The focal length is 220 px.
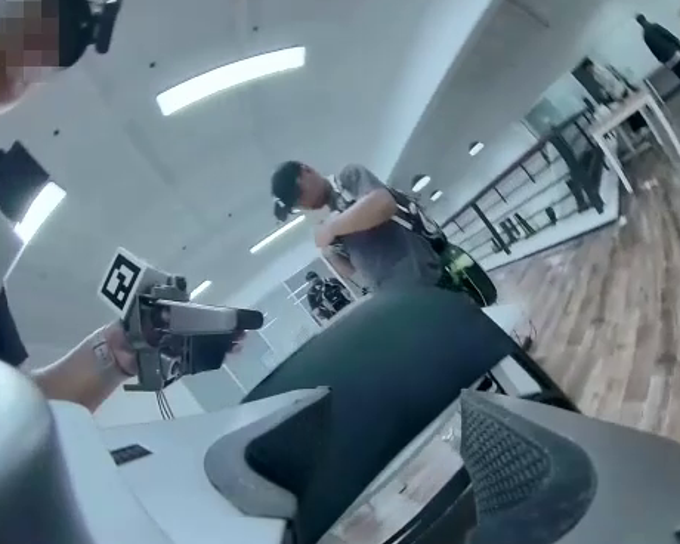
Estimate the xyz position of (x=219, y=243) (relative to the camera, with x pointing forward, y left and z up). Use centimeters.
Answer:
(460.9, 253.0, 60.2)

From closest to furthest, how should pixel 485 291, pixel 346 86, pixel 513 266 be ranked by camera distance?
pixel 485 291
pixel 513 266
pixel 346 86

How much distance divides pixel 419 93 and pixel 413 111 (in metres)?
0.239

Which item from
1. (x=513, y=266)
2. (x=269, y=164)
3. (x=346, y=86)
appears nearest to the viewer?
(x=513, y=266)

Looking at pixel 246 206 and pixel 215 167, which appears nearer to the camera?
pixel 215 167

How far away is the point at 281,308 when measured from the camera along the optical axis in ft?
16.049

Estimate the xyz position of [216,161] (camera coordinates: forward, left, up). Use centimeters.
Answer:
(295.8, 179.4, 153.5)

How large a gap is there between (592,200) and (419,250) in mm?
2015

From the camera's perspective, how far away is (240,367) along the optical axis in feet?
14.917

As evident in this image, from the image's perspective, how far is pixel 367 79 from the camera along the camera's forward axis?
8.104ft

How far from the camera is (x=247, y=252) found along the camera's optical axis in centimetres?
504.2

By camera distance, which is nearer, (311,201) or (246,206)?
(311,201)

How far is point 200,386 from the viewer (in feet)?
14.284

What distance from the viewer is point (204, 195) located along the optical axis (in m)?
3.336

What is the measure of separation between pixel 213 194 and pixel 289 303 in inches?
102.05

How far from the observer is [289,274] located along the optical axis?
505.2 cm

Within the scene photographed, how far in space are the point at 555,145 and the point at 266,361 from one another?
5.678 metres

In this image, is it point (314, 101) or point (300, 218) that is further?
point (300, 218)

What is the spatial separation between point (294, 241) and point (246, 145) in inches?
96.98

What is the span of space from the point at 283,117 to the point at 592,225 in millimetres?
3957

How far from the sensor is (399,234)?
87.1 centimetres

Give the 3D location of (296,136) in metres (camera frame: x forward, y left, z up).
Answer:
(3.441, 0.781, 2.190)

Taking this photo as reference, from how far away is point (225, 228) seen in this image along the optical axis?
4361 mm
